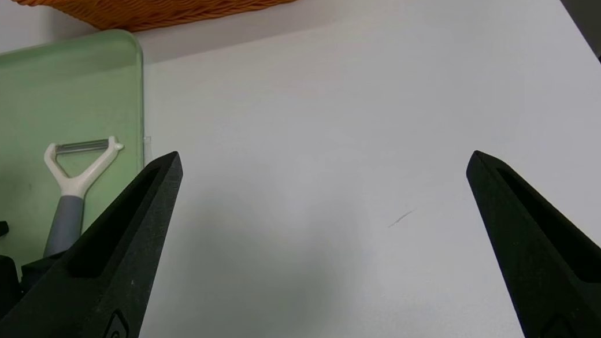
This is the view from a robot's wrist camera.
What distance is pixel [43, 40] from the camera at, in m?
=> 0.398 metres
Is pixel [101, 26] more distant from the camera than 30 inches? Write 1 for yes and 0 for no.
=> 0
